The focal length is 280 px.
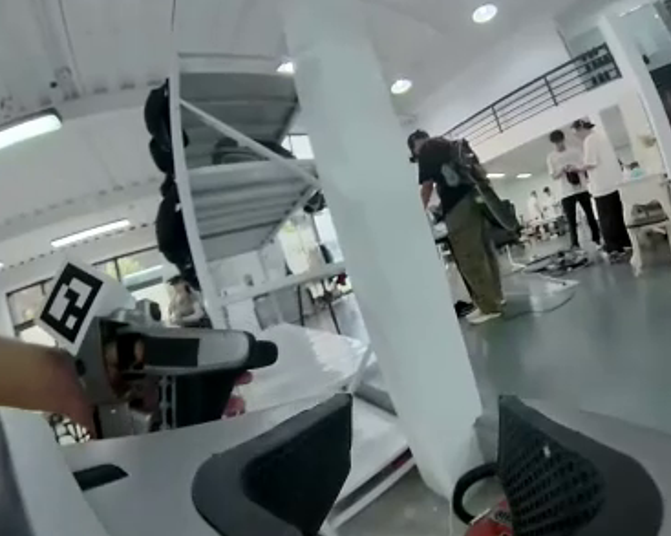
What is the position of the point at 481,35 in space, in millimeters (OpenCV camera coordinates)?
(2837, -5177, 4376)

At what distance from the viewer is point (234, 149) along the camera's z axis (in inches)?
43.18

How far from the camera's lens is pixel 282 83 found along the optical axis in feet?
3.552

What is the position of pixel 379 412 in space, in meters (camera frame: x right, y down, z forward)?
(0.205, 0.777, 1.381)

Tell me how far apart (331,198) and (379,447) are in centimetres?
105.6

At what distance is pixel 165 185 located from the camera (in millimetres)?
1380

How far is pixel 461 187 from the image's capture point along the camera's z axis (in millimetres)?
1820

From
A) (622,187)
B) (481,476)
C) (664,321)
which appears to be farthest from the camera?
(622,187)

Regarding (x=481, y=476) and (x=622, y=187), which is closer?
(x=481, y=476)

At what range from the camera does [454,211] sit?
6.227ft

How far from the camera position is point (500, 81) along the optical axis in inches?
191.45

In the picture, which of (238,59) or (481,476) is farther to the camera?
(238,59)

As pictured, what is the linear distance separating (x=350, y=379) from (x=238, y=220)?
3.458 ft

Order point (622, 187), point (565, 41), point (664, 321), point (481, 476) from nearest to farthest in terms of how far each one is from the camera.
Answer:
point (481, 476) < point (664, 321) < point (622, 187) < point (565, 41)

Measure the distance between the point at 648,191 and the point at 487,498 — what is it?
2413 mm

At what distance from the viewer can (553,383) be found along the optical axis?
2.736ft

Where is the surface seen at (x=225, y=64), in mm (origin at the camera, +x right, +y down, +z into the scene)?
(-446, -735, 912)

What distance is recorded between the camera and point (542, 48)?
381.6cm

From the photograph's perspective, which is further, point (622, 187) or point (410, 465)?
point (622, 187)

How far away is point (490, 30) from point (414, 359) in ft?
23.002

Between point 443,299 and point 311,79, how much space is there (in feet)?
2.863

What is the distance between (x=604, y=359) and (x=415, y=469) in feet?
3.218

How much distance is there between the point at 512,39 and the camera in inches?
167.37
